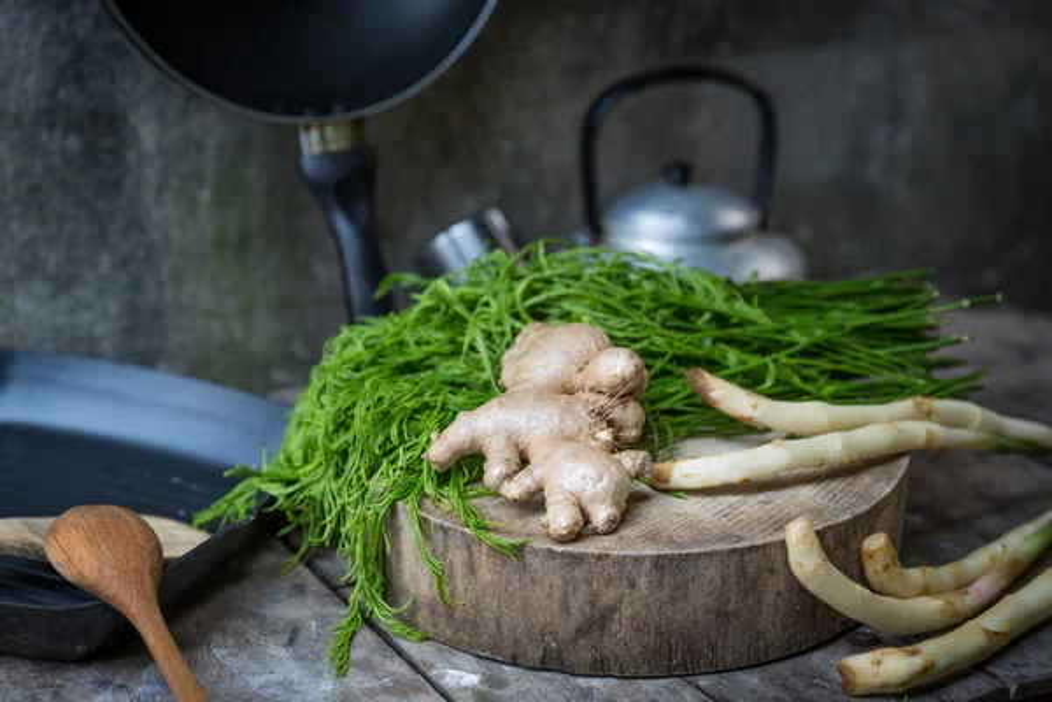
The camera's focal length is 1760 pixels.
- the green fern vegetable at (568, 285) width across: 16.5 cm
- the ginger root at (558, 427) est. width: 10.1 cm
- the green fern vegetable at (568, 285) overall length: 43.9 cm
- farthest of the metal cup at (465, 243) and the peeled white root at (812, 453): the metal cup
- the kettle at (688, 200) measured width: 18.5 cm
